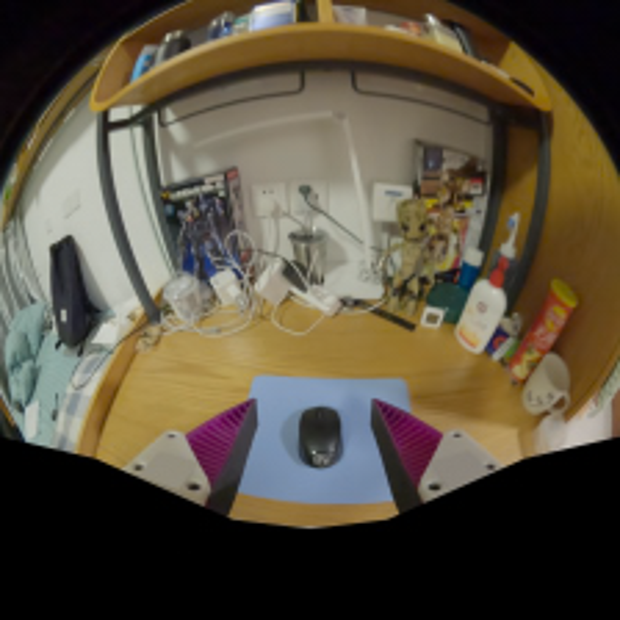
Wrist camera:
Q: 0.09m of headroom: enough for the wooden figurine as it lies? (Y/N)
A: N
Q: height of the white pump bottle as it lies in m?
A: roughly 0.160m
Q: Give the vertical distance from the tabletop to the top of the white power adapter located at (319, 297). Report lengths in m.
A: roughly 0.045m
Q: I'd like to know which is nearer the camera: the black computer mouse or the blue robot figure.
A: the black computer mouse
